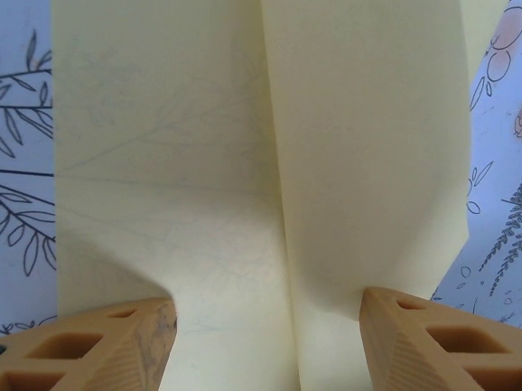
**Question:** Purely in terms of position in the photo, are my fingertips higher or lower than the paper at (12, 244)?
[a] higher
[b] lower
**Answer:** [b] lower

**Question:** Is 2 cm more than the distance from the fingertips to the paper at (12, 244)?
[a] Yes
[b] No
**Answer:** [b] No

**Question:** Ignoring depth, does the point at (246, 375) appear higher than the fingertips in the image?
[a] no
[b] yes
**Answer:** [a] no

